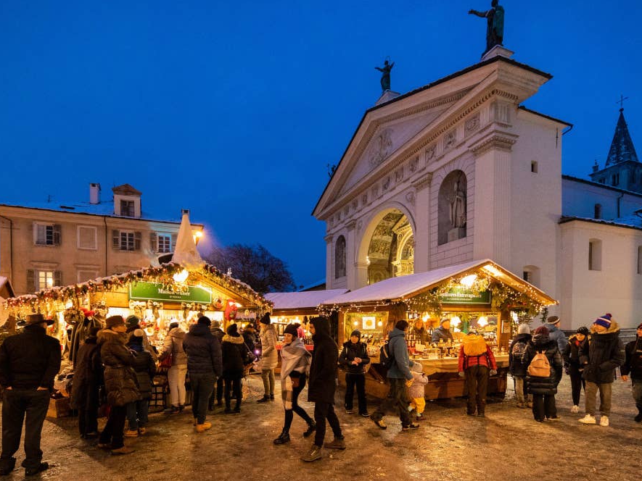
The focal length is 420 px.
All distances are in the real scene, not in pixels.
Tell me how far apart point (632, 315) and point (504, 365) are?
1389cm

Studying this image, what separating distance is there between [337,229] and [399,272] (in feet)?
22.2

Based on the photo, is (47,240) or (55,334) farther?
(47,240)

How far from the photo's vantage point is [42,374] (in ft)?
16.3

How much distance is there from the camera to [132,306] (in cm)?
987

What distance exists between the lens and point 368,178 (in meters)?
26.3

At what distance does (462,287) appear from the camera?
10544mm

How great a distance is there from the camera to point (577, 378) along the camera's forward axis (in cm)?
832

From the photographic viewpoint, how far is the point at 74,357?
28.4 feet

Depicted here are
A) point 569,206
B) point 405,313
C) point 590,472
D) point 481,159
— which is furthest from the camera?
point 569,206

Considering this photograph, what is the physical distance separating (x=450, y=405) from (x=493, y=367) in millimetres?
1297

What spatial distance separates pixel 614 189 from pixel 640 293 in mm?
10819

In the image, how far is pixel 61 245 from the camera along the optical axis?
2796 centimetres

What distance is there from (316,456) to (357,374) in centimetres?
268

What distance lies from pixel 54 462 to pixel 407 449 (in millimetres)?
4680

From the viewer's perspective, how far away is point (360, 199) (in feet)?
93.4

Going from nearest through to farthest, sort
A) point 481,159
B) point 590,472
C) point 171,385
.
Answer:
point 590,472 < point 171,385 < point 481,159

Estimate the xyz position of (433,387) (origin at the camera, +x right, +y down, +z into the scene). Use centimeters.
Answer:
(242, 316, 921)

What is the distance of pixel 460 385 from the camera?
9451mm

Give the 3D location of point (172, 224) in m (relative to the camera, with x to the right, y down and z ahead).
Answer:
(-10.77, -1.20, 30.44)

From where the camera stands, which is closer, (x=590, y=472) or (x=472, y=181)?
(x=590, y=472)

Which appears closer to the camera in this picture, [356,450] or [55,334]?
[356,450]

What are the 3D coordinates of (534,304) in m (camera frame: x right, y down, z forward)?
(5.51, 1.65, 11.02)
